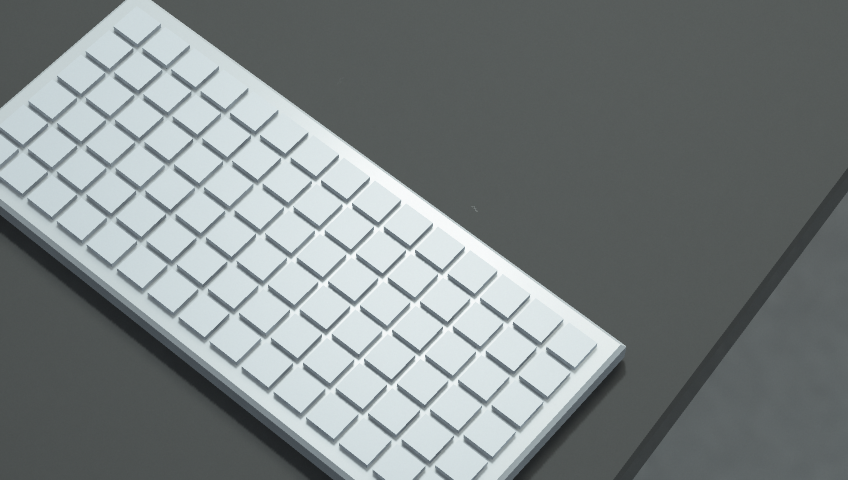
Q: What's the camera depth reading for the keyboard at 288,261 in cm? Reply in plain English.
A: Measured from the camera, the keyboard at 288,261 is 100.8 cm away.
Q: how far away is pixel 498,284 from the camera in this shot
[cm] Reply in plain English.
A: Seen from the camera, pixel 498,284 lies at a depth of 100.0 cm.
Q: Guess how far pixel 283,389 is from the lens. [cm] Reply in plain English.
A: The estimated depth of pixel 283,389 from the camera is 97.1 cm.
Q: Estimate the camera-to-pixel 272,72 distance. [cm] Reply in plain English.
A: From the lens, pixel 272,72 is about 107.8 cm away.
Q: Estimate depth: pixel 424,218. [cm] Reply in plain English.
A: Looking through the camera, pixel 424,218 is about 101.7 cm away.
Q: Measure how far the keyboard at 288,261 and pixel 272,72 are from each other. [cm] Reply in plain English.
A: Pixel 272,72 lies at a distance from the keyboard at 288,261 of about 11.5 cm.
